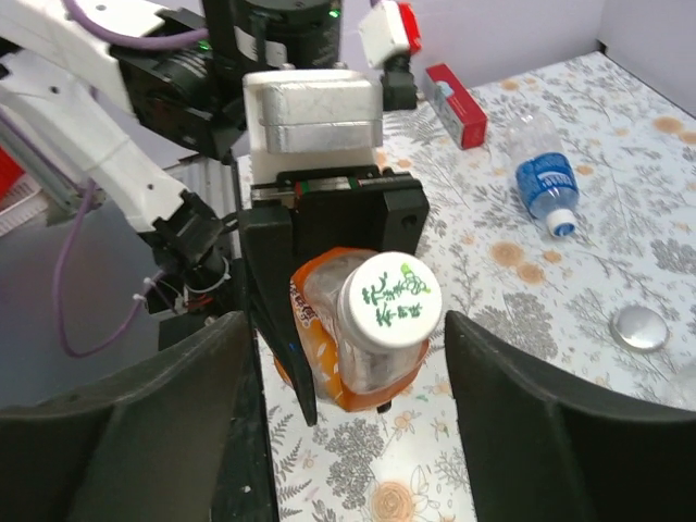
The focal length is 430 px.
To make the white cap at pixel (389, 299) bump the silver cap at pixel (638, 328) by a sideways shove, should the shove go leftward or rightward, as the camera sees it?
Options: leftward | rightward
rightward

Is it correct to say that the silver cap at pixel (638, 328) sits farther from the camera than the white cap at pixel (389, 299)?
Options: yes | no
yes

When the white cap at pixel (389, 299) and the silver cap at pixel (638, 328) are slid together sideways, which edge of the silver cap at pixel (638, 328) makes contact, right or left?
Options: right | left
left

